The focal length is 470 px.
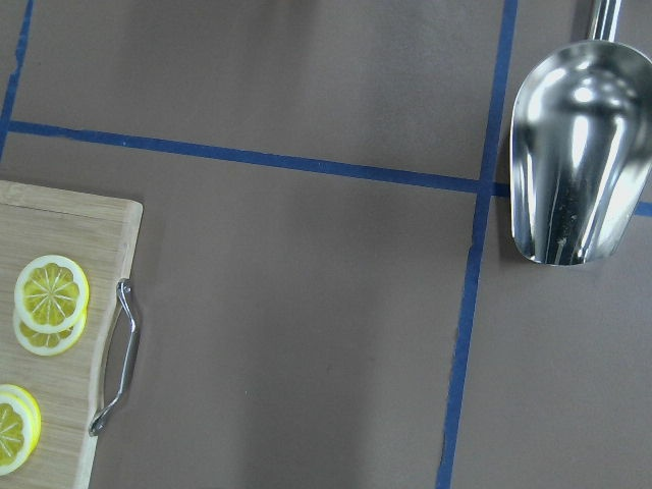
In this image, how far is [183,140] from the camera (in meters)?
0.37

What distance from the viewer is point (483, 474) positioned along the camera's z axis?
32.4 cm

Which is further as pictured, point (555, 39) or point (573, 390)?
point (555, 39)

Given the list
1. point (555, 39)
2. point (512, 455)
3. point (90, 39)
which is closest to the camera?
point (512, 455)

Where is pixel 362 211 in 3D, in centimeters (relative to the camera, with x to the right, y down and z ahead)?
(2.6, -2.4, 35.1)

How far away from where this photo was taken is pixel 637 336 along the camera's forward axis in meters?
0.32

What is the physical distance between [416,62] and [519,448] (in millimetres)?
288

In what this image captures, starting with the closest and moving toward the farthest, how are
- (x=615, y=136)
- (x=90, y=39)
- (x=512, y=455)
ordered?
1. (x=615, y=136)
2. (x=512, y=455)
3. (x=90, y=39)

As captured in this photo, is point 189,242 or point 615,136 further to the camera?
point 189,242

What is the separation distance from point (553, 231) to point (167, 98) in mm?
306

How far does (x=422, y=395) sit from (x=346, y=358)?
59mm

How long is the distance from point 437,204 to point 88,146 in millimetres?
281

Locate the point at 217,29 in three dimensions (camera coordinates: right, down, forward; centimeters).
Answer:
(-8.8, -17.2, 37.8)

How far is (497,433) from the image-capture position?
0.33 meters

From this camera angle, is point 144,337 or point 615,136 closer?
point 615,136

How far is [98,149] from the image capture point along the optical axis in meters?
0.38

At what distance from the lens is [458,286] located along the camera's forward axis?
33.8 centimetres

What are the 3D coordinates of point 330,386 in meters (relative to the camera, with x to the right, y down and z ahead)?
(0.002, 0.104, 0.341)

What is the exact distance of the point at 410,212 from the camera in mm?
347

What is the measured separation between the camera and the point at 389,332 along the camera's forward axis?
0.34 metres

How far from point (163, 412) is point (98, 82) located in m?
0.27

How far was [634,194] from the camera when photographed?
306 mm

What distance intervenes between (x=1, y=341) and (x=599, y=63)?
18.29 inches
